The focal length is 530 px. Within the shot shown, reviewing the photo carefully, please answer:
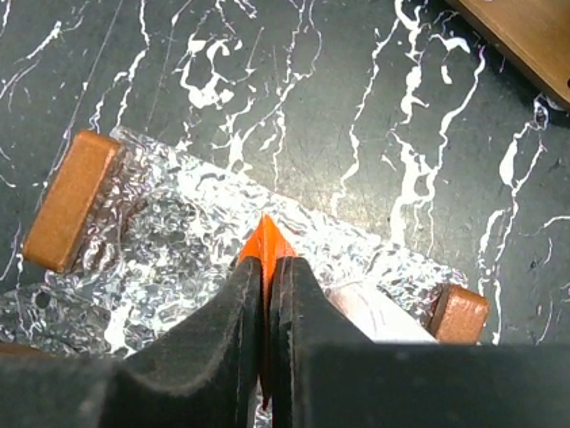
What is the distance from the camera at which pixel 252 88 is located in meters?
0.304

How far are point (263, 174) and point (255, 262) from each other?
169 millimetres

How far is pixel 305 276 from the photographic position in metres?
0.122

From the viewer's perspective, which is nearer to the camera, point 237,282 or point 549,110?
point 237,282

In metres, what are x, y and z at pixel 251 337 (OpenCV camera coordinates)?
(-0.007, 0.025, 0.110)

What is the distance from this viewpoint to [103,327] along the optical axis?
29.1 cm

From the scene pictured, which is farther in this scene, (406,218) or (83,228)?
(406,218)

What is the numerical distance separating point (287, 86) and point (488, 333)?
182 millimetres

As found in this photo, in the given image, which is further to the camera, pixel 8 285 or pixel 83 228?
pixel 8 285

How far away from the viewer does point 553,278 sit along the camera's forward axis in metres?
0.305

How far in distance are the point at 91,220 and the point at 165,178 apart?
0.039 metres

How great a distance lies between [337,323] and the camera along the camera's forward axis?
94 mm

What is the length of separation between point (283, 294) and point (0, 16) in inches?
10.95

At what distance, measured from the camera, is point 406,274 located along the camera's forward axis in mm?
234

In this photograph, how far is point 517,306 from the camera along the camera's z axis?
0.994 ft

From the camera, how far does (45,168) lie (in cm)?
29.6

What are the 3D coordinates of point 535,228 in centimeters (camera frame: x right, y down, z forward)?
(14.7, 0.8, 30.6)

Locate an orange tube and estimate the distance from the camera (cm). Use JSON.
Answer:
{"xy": [266, 243], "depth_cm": 14.1}
